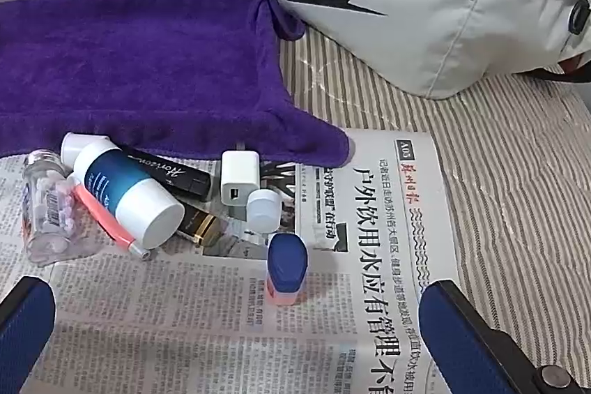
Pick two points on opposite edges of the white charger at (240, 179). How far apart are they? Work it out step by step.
Actual span ~ 3.8 cm
Edges: (240, 150), (240, 206)
Span in the image = 206 - 150 = 56 px
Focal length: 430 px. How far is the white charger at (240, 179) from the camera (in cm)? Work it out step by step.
Distance = focal length * actual span / span in the image = 430 * 3.8 / 56 = 29.2 cm
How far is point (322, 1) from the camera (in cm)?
40.3
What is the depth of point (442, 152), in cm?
33.7
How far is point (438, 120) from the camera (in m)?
0.364
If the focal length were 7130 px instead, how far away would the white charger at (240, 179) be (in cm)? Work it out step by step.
Distance = focal length * actual span / span in the image = 7130 * 3.8 / 56 = 483.8 cm
